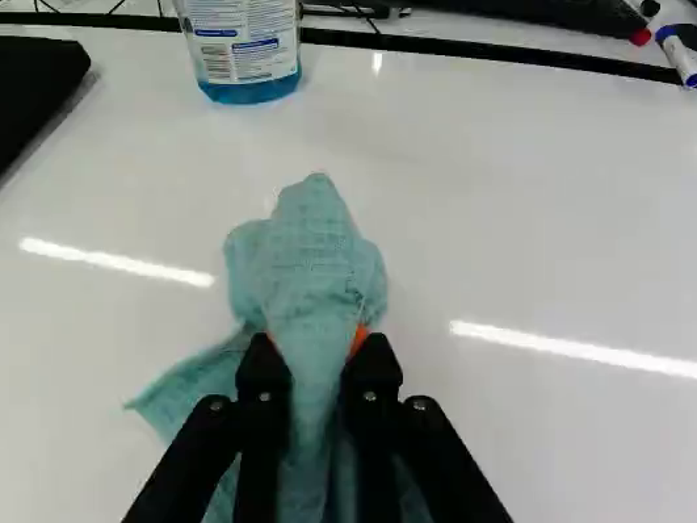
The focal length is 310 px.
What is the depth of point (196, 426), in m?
0.115
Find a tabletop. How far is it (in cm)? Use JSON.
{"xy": [513, 221], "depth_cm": 25.5}
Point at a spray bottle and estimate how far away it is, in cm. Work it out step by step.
Position in the image: (239, 26)
Edges: (182, 25), (298, 21)
Apparent size = √((298 - 182)² + (25 - 21)²) = 116 px
Real size ≈ 10.4 cm
Distance = focal length × real size / apparent size = 310 × 10.4 / 116 = 27.8 cm
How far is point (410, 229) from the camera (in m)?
0.251
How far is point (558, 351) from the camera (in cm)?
20.2
